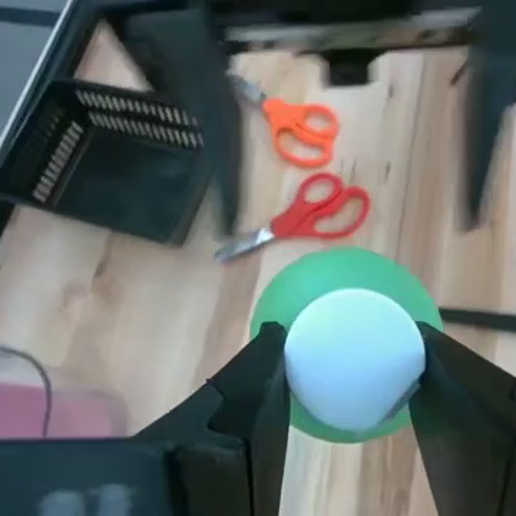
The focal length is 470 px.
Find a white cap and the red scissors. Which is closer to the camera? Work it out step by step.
White cap: pixel (353, 344), depth ≈ 8.8 cm
Red scissors: pixel (304, 214), depth ≈ 36.5 cm
Comparison: 8.8 < 36.5
Closer to the camera: white cap
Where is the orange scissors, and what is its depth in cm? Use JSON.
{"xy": [301, 121], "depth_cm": 39.2}
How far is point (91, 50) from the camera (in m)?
0.452
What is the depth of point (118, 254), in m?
0.373
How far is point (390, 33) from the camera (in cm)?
17.3
